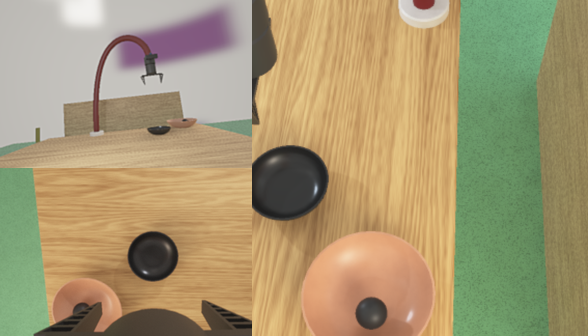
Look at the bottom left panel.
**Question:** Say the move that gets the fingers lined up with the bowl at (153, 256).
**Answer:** Right by 0.8 centimeters, up by 0.9 centimeters

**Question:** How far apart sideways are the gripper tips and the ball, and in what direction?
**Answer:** Left by 17.7 centimeters

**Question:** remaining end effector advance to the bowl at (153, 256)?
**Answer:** 26.4 centimeters

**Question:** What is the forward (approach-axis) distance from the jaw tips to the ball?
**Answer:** 22.8 centimeters

